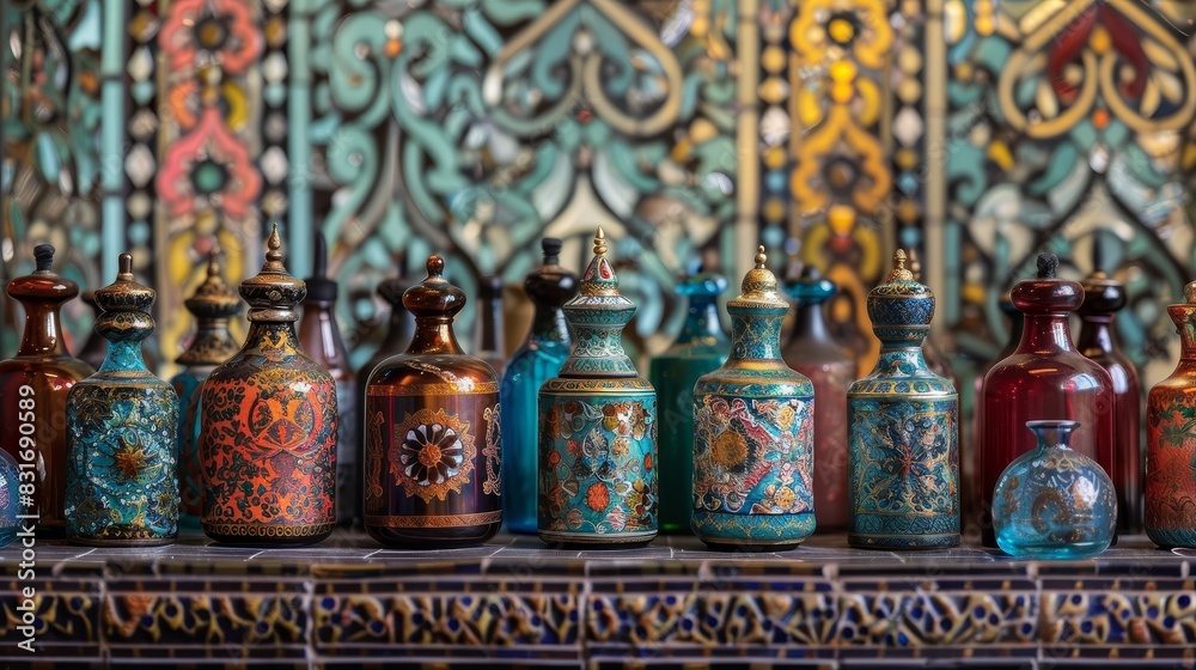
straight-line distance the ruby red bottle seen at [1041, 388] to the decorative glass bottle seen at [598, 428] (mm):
245
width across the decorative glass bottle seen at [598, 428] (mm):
62
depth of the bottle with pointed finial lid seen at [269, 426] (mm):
1123
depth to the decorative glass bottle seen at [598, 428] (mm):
1120
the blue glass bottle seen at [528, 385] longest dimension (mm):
175
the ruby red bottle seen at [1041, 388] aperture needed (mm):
72
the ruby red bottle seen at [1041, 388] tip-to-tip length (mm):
163
